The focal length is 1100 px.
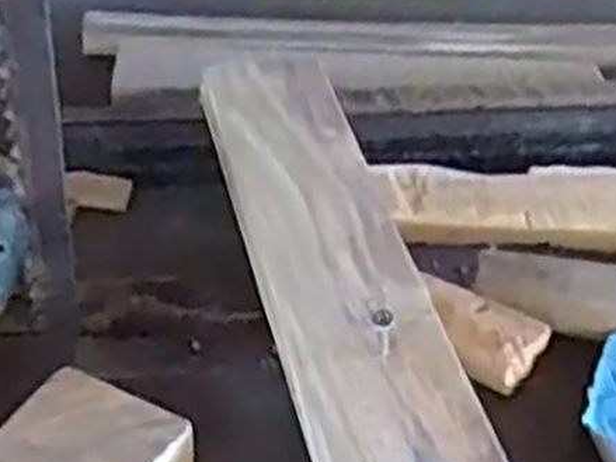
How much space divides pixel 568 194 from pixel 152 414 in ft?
0.79

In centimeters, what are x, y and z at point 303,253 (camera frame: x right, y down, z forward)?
(-0.2, 0.9, 43.7)

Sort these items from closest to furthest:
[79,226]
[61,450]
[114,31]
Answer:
[61,450]
[79,226]
[114,31]

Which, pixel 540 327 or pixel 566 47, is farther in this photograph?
pixel 566 47

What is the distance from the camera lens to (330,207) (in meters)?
0.46

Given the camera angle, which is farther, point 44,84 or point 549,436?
point 549,436

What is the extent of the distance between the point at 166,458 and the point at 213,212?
0.17 metres

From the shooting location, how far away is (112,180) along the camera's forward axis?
0.52m

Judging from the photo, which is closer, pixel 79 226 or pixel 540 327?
pixel 540 327

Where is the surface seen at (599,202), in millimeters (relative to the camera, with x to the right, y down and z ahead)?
(140, -13, 523)

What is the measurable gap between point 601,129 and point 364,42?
0.15 meters

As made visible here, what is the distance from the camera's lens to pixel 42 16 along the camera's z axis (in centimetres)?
35.4

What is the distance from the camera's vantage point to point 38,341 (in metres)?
0.45

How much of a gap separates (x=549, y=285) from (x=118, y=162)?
0.21 m

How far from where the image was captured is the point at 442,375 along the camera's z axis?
1.296 feet

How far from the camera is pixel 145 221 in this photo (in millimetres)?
513

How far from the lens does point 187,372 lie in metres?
0.44

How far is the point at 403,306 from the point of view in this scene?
41.8 centimetres

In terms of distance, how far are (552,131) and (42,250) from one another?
273mm

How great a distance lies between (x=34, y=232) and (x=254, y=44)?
24.2 cm

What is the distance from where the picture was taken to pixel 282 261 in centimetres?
43.5

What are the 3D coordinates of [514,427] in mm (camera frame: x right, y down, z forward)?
(81, 77, 430)

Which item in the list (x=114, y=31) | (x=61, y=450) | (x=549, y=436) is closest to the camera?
(x=61, y=450)
